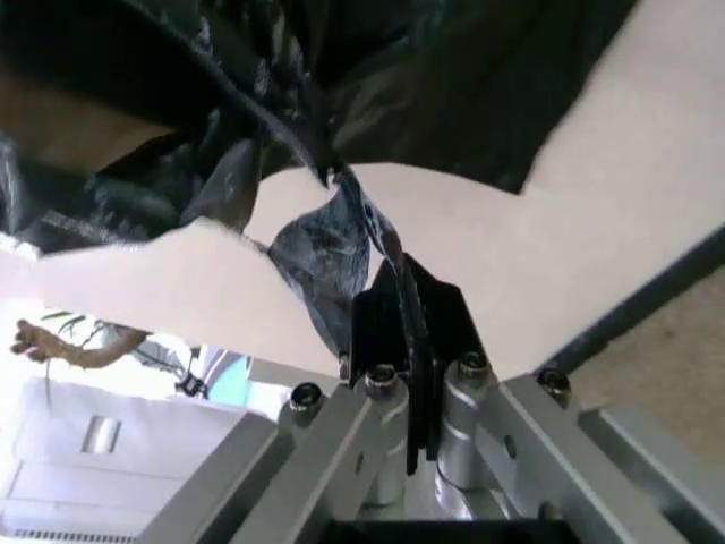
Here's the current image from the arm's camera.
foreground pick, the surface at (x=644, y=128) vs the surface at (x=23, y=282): surface at (x=644, y=128)
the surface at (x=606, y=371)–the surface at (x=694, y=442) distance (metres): 0.128
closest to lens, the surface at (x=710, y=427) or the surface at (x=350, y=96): surface at (x=350, y=96)
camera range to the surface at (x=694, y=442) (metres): 0.449
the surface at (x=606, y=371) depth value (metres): 0.566
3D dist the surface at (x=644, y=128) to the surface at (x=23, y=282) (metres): 0.714
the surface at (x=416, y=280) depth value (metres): 0.127
